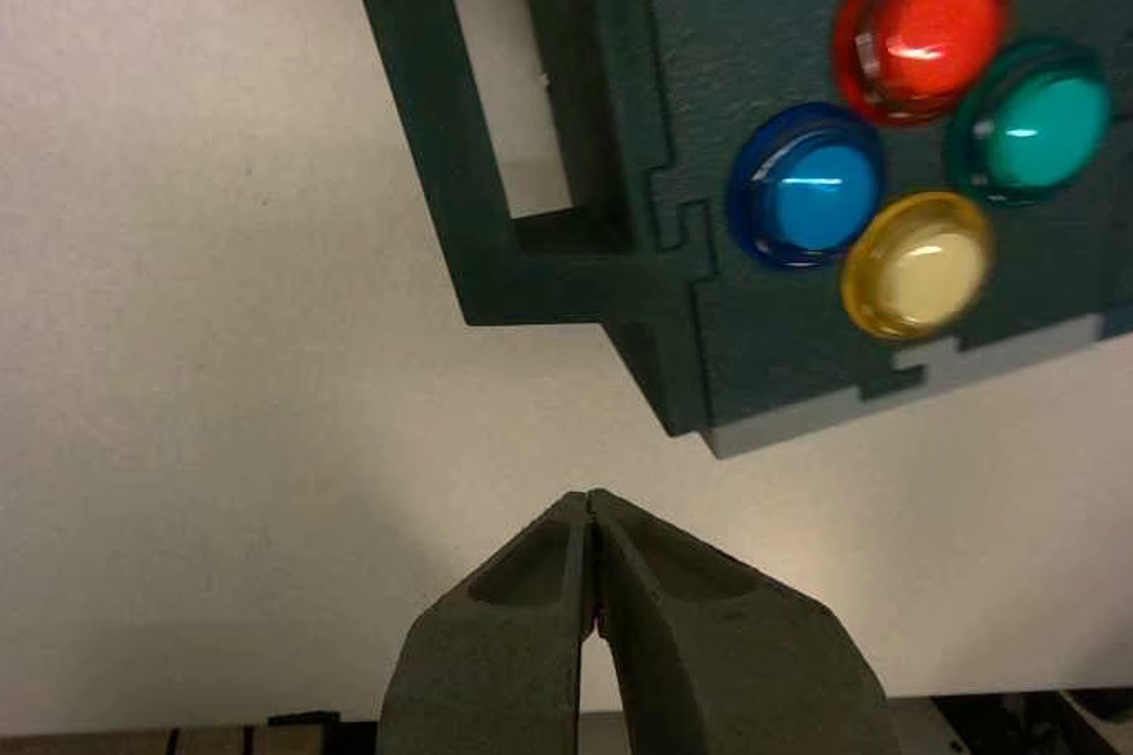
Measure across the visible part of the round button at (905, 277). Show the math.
True size ~ 3.4 cm
Edges: (857, 327), (977, 206)
Apparent size = sqrt((977 - 857)**2 + (327 - 206)**2) = 170 px
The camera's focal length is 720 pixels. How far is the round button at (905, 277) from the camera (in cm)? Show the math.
Distance from the camera = focal length * true size / apparent size = 720 * 3.4 / 170 = 14.4 cm
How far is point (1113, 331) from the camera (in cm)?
17.5
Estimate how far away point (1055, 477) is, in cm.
31.5
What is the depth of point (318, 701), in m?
0.308
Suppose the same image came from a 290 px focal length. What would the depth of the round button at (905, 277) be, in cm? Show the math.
Distance from the camera = focal length * true size / apparent size = 290 * 3.4 / 170 = 5.8 cm
